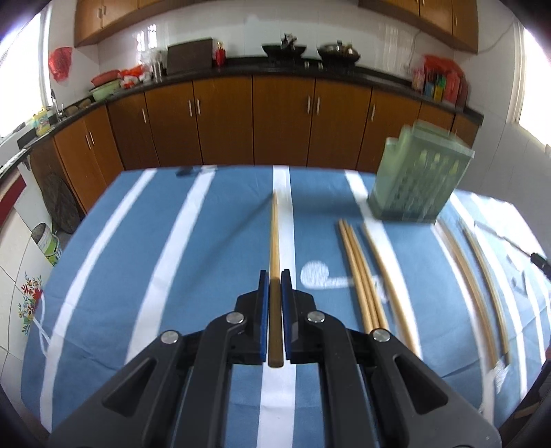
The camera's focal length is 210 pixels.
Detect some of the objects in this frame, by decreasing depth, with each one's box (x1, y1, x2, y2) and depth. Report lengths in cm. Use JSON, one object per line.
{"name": "wooden kitchen cabinet", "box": [253, 76, 316, 166], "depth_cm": 119.4}
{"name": "wooden kitchen cabinet", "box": [308, 80, 372, 170], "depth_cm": 118.6}
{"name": "wooden kitchen cabinet", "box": [193, 77, 254, 165], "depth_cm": 117.9}
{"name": "wooden kitchen cabinet", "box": [357, 89, 420, 173], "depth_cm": 116.2}
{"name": "wooden kitchen cabinet", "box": [145, 82, 202, 166], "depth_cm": 115.7}
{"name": "wooden kitchen cabinet", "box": [108, 93, 159, 170], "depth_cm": 114.0}
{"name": "wooden kitchen cabinet", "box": [418, 103, 454, 131], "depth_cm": 109.6}
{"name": "green plastic basket", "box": [368, 121, 474, 222], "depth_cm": 22.2}

